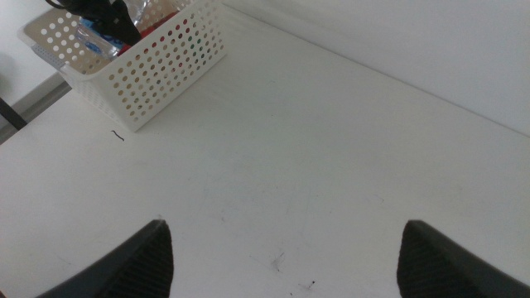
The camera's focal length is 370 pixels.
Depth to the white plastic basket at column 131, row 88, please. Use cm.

55.2cm.

